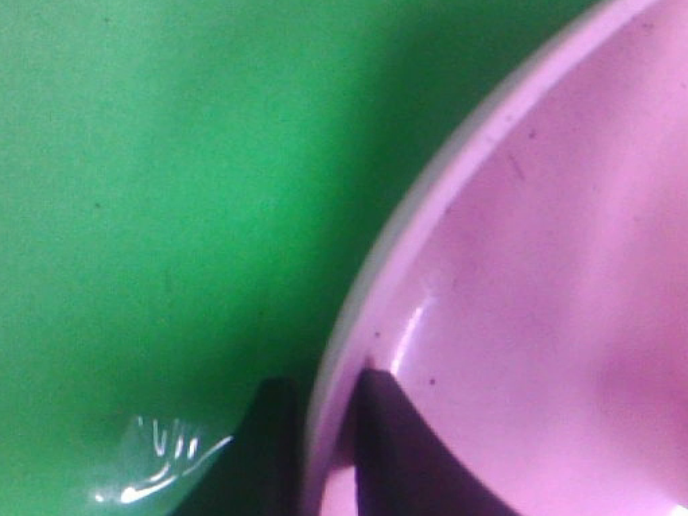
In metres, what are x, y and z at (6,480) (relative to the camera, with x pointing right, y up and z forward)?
(-0.059, -0.039, 0.116)

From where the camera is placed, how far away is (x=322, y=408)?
10.7cm

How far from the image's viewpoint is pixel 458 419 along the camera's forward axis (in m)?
0.12

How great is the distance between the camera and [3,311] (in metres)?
0.11

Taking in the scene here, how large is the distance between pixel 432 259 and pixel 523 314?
0.02 meters

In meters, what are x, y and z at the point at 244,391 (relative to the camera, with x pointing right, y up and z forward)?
(-0.018, -0.024, 0.120)

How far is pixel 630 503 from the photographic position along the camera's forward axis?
0.14 metres

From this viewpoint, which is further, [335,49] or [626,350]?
[626,350]

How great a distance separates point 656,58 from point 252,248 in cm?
7.4

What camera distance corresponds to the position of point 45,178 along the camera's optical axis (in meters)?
0.10

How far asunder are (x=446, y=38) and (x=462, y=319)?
4.7 centimetres

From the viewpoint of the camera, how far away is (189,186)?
0.11 metres

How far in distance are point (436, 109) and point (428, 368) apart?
0.04 meters

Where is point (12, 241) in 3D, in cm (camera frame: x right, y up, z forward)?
(-5.3, 0.3, 10.6)

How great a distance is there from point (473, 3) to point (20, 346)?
0.09m

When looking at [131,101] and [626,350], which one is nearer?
[131,101]

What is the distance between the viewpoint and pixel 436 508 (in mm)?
80

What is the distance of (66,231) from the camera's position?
10.7 cm

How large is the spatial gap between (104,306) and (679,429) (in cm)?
11.1

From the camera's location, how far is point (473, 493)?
0.278 feet
